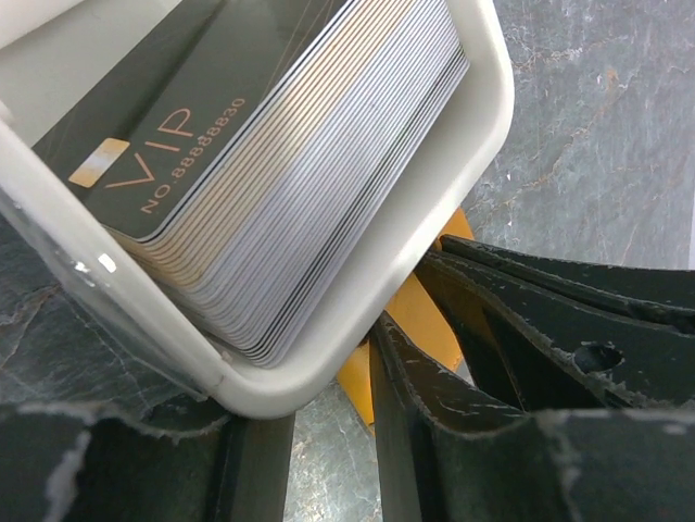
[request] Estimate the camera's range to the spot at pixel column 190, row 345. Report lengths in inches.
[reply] ~2.7 inches
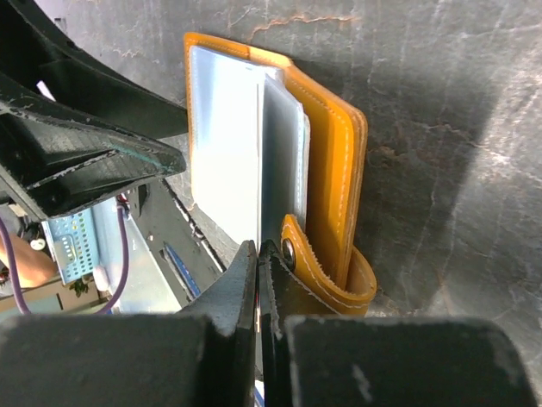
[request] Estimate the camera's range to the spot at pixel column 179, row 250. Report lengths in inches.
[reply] ~13.0 inches
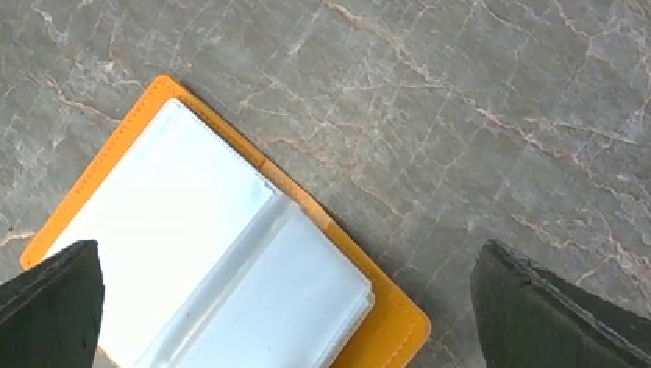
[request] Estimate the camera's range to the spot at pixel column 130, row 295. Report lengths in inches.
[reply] ~10.3 inches
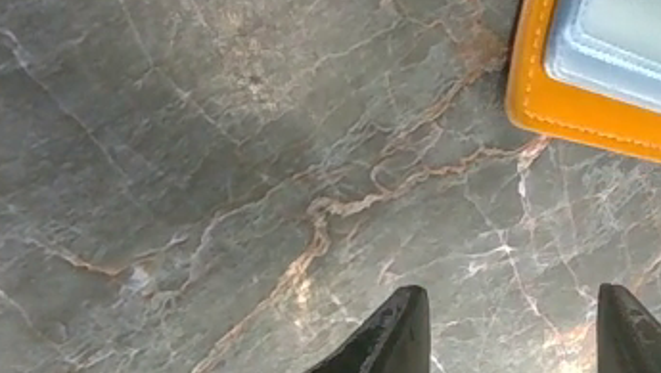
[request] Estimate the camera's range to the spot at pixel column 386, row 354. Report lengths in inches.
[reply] ~4.3 inches
